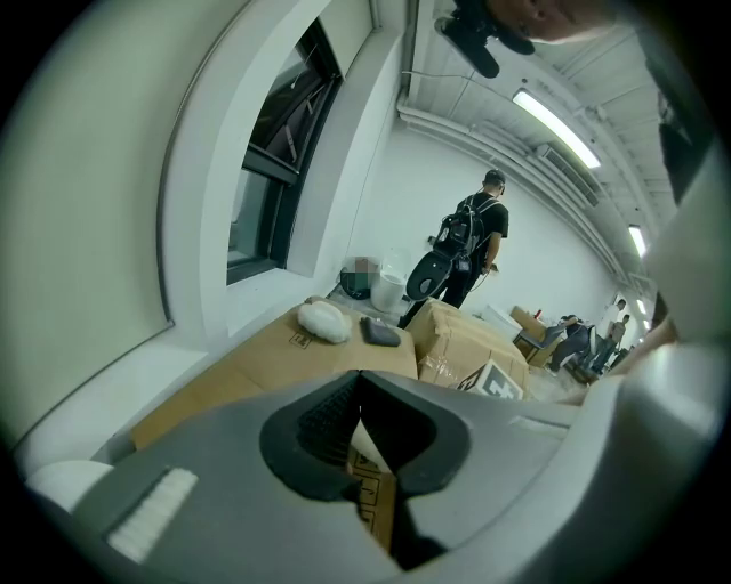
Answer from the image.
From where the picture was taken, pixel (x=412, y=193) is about 217.7 cm away.
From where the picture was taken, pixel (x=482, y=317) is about 240.1 cm away.
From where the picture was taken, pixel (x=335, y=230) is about 130.0 cm away.
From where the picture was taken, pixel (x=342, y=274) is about 230.1 cm away.
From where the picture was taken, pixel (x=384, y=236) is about 240.1 cm away.
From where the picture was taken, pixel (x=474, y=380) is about 16.4 cm away.
